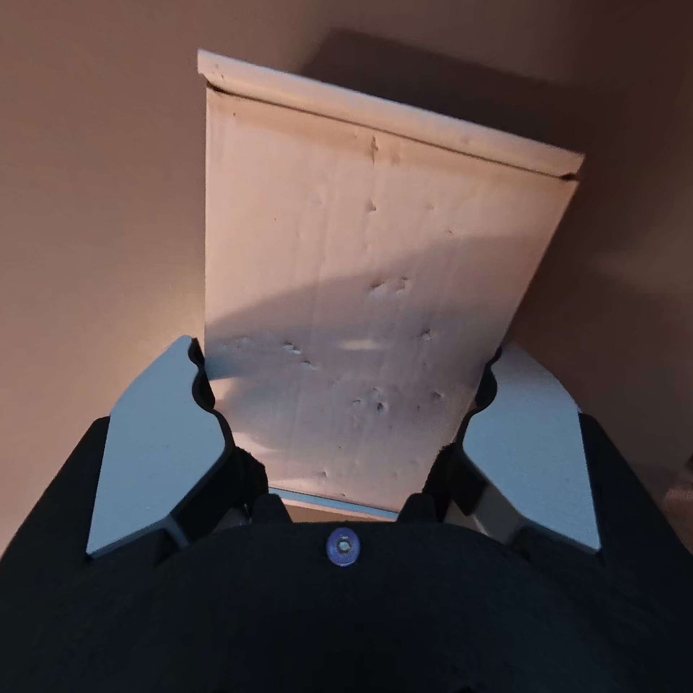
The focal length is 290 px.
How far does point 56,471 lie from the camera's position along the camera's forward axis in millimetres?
217

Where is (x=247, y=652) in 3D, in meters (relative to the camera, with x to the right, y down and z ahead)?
(-0.013, 0.041, 0.039)

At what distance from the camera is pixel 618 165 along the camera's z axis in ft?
0.40

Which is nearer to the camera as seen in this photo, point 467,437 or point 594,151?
point 467,437

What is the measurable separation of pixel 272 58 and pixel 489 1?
3.23 inches

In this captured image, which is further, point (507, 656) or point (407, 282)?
point (407, 282)

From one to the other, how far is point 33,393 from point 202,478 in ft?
0.70

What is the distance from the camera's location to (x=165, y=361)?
3.94 inches

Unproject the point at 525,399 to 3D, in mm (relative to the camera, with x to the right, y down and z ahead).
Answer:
(52, 15, 84)

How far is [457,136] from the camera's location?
0.08m

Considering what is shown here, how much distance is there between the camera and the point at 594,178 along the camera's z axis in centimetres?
12.5

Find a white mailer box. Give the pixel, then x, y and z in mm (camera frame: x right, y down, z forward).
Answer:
(374, 262), at (9, -26, 91)

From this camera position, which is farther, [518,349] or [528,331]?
[528,331]

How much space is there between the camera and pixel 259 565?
47 mm

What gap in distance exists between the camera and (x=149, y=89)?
0.12 metres

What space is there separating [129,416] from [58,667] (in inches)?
2.00

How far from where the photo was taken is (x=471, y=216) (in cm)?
8.4

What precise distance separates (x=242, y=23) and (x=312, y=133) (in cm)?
8.0
